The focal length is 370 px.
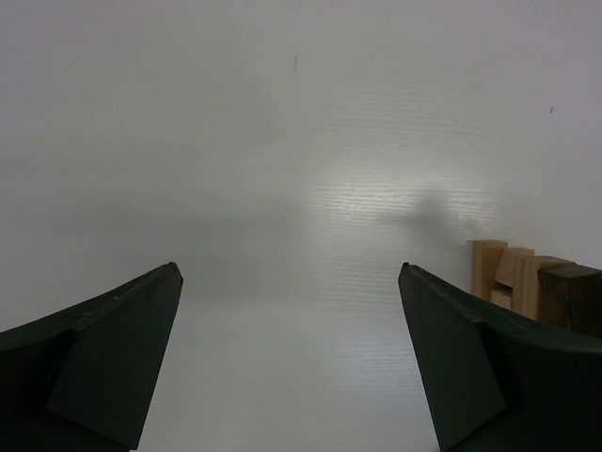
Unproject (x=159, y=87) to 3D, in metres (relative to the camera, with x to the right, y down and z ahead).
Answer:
(-0.120, -0.115, 0.303)

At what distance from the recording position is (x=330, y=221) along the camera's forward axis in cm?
32.4

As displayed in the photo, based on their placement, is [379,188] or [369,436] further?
[369,436]

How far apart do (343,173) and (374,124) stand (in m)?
0.050

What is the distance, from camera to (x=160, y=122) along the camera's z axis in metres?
0.305

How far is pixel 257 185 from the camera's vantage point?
31.6 cm

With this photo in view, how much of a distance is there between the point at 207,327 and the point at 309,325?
0.091m

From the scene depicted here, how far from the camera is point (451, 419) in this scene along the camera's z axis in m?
0.100

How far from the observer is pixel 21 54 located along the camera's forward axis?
0.292 meters

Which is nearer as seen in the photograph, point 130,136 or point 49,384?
point 49,384

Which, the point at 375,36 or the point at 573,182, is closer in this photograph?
the point at 375,36

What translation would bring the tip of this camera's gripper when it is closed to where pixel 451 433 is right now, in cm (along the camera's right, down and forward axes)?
(4.7, 3.8, -4.9)

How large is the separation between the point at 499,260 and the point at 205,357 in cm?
27.5

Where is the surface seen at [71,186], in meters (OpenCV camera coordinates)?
(-0.194, -0.033, 0.304)

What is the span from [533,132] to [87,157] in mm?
390

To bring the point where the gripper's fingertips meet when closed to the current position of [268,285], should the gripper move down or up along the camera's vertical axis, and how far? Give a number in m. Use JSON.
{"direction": "down", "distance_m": 0.034}

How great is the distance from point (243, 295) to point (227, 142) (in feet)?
0.434

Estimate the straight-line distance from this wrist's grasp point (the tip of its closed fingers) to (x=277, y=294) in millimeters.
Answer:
183

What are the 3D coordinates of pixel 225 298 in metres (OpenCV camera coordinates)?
(-0.070, 0.063, 0.323)

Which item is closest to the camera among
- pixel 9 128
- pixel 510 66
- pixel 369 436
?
pixel 9 128

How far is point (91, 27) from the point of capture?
0.295 meters

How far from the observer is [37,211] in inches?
11.95

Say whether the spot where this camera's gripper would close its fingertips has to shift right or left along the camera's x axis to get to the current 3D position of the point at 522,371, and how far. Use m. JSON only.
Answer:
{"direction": "right", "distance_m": 0.047}

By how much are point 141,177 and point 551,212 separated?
0.370m

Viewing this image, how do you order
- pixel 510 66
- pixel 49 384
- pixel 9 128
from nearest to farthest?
pixel 49 384
pixel 9 128
pixel 510 66

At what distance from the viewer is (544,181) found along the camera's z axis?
0.337m

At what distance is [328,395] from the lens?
1.113 ft
